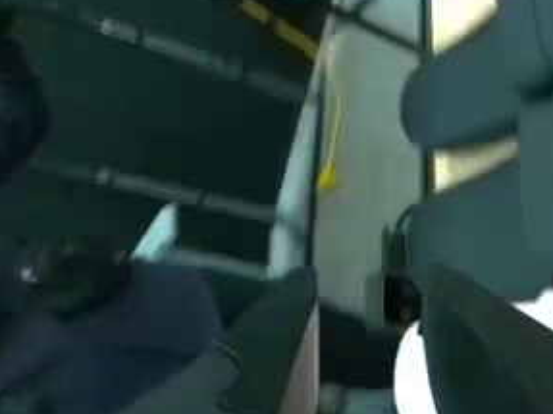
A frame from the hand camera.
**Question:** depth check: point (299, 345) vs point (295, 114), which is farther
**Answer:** point (295, 114)

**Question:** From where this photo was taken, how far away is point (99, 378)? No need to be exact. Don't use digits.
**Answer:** twenty-five inches

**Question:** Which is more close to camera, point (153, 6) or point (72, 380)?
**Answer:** point (72, 380)

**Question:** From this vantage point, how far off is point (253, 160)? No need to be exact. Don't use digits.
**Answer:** eighty-nine inches

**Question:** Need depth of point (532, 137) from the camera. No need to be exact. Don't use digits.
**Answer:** eleven inches

